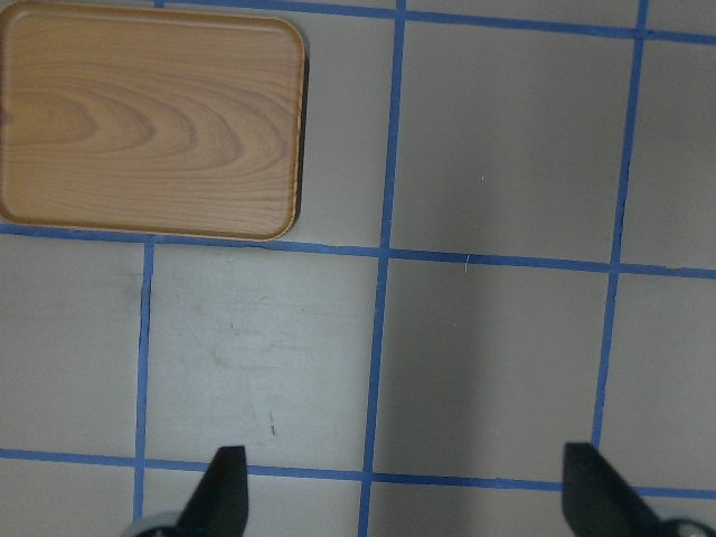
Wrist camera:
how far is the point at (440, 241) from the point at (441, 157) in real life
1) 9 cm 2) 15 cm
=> 1) 9 cm
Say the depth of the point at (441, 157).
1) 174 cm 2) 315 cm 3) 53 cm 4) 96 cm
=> 3) 53 cm
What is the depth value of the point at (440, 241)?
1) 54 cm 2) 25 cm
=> 1) 54 cm
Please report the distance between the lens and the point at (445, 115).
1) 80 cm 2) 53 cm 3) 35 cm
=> 2) 53 cm
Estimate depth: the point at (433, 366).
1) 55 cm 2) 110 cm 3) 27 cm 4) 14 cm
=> 1) 55 cm
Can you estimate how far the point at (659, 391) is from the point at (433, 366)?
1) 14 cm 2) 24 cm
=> 2) 24 cm
